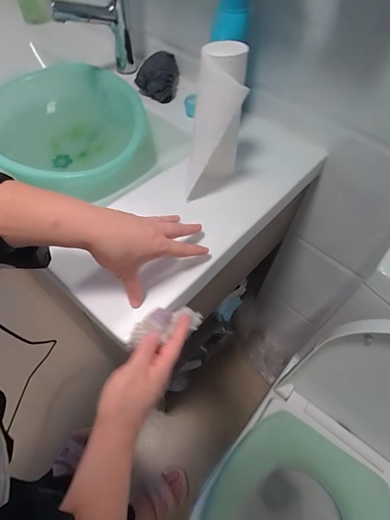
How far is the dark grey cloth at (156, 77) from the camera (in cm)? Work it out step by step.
Edges: (162, 51), (162, 104)
Physical span: about 11.7 cm
Apparent span = 104 - 51 = 53 px
Focal length: about 300 px
Distance = focal length * physical span / apparent span = 300 * 11.7 / 53 = 66.2 cm
